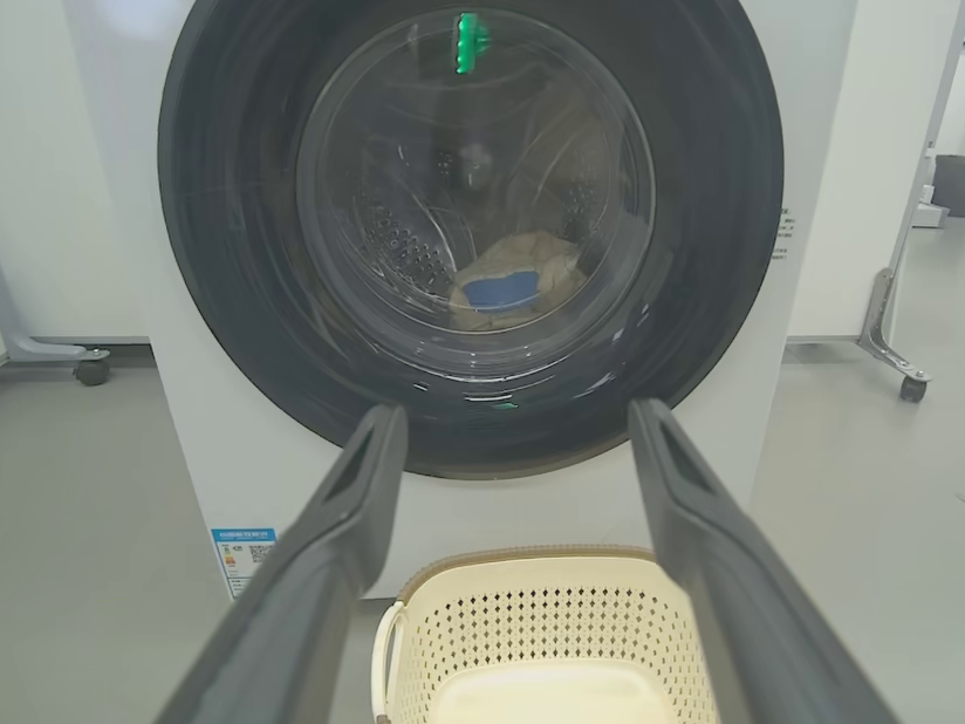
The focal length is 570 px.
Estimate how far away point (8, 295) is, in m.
1.109
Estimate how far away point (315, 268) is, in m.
0.485
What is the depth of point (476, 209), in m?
0.531
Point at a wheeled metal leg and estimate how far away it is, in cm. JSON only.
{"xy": [873, 337], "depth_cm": 124.9}
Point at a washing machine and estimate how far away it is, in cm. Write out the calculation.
Position in the image: (462, 115)
Edges: (125, 250), (801, 250)
Span in the image = 801 - 125 = 676 px
Actual span ≈ 56.9 cm
Distance = focal length * actual span / span in the image = 570 * 56.9 / 676 = 48.0 cm
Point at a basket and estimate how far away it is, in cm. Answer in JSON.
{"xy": [534, 654], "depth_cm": 58.2}
